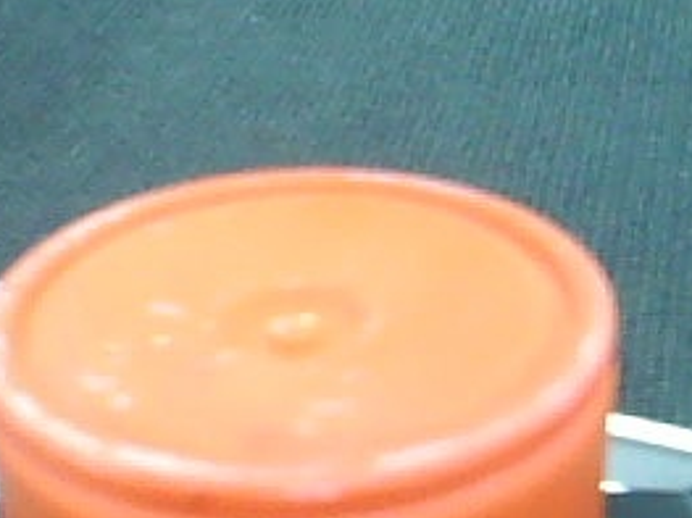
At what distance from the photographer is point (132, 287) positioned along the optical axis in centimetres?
9.0

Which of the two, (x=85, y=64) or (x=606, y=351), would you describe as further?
(x=85, y=64)

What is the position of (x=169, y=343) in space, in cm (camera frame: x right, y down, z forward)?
(-1.1, 0.5, 8.4)

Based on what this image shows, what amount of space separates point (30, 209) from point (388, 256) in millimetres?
152

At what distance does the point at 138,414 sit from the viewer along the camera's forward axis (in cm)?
7.7

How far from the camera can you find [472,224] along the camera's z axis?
0.310ft

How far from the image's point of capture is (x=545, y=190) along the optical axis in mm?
241

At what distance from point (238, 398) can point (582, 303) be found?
0.023 metres

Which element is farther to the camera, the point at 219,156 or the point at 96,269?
the point at 219,156

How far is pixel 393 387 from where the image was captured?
0.258 feet

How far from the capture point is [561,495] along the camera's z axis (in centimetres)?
7.6

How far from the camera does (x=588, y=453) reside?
0.078m

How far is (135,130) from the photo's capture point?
0.253 m

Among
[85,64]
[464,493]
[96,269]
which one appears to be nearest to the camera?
[464,493]

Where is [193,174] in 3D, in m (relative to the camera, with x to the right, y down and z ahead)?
(-0.029, -0.016, 0.242)

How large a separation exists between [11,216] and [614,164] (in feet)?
0.370

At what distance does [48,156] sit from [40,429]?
175mm

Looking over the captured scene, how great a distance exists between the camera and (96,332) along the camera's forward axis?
0.085 metres

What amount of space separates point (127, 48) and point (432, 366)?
0.686 ft

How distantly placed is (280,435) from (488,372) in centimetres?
1.4

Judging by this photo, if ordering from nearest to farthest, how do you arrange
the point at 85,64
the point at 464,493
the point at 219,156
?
the point at 464,493 → the point at 219,156 → the point at 85,64

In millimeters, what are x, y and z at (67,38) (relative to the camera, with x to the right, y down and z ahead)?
(-61, -48, 279)
